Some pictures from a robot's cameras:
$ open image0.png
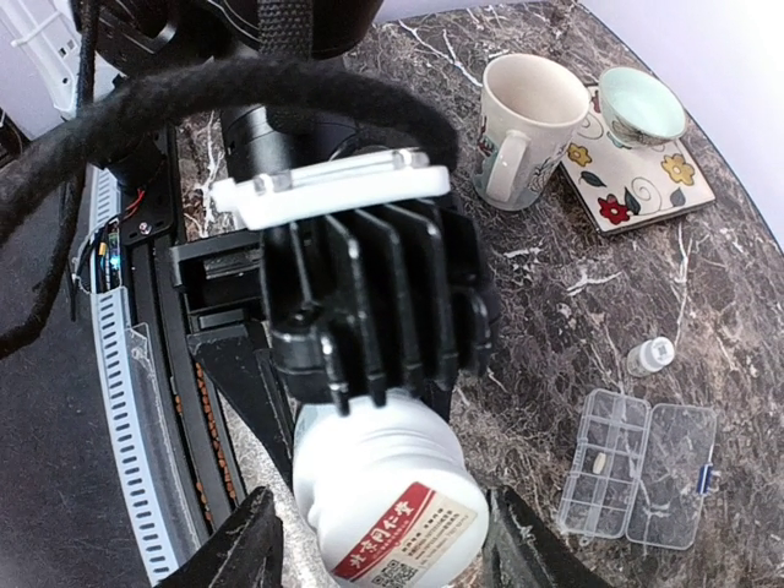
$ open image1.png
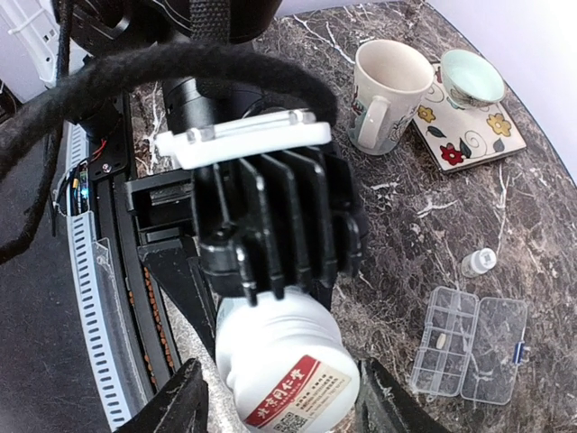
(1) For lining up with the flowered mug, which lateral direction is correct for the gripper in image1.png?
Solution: right
